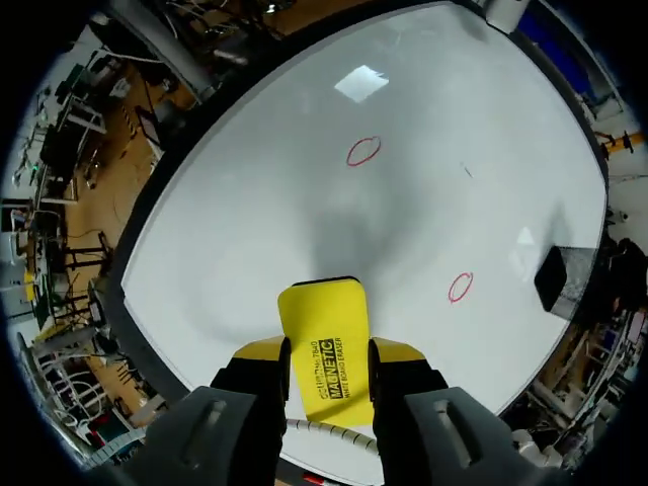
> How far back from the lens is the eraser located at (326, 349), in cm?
9.8 cm
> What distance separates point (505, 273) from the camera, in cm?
17.6 cm
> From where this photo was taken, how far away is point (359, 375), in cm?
9.9 cm
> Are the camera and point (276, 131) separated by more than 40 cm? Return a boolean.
false
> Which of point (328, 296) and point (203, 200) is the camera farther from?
point (203, 200)
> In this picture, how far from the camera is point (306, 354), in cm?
9.8 cm
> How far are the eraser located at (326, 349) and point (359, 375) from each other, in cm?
2.5 cm
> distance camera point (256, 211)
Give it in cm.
19.2 cm
